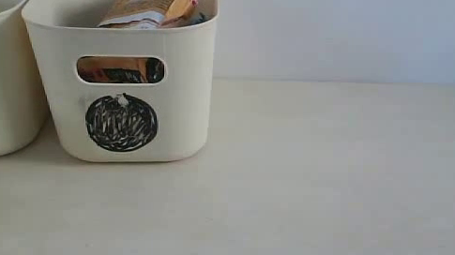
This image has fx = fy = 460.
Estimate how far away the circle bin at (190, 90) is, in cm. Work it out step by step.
Real size ≈ 15.7 cm
Opposite edges: (39, 69), (212, 69)
Size in pixels = 212 - 39 = 173 px
Distance = focal length * real size / size in pixels = 460 * 15.7 / 173 = 41.7 cm
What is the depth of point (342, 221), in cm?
41.9
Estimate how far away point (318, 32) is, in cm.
63.0
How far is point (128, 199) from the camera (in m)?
0.437
